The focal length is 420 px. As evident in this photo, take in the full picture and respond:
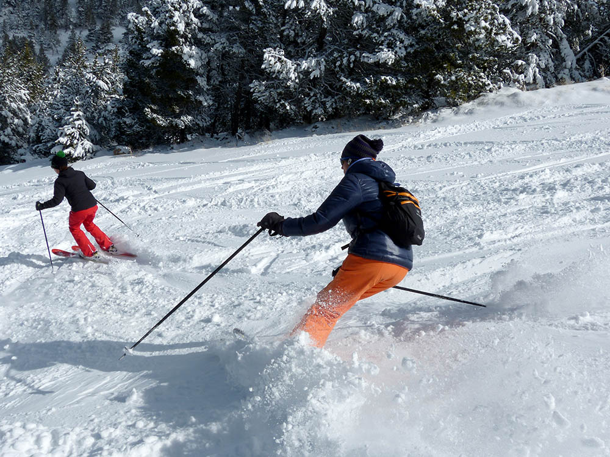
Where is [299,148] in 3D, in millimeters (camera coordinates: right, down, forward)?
(-169, -2335, 12195)

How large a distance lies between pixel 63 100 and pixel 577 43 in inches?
1068

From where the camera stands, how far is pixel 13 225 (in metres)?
8.16

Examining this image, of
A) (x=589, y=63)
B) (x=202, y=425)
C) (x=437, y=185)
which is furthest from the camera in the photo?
(x=589, y=63)

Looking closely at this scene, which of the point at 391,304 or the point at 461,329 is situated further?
the point at 391,304

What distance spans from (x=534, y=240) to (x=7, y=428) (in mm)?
5430

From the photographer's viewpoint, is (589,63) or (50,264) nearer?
(50,264)

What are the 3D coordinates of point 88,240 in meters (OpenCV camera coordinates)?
(-3.19, 0.18, 6.18)

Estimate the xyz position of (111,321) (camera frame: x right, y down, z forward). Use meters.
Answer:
(-2.04, 0.98, 4.42)

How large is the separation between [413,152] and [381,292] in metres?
6.71

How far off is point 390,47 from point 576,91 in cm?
629

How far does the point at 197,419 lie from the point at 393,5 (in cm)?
1643

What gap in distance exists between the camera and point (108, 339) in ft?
13.4

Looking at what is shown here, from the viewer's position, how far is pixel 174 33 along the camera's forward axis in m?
17.0

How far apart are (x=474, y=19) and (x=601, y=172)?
8774 mm

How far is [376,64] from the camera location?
1585cm

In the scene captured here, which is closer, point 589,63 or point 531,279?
point 531,279

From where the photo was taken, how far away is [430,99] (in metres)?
16.1

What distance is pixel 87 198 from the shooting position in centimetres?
613

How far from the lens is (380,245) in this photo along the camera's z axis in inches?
110

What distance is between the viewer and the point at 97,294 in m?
5.07

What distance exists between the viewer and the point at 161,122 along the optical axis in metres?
18.4

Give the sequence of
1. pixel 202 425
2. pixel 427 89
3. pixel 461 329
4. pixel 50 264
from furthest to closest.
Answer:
pixel 427 89 > pixel 50 264 > pixel 461 329 > pixel 202 425
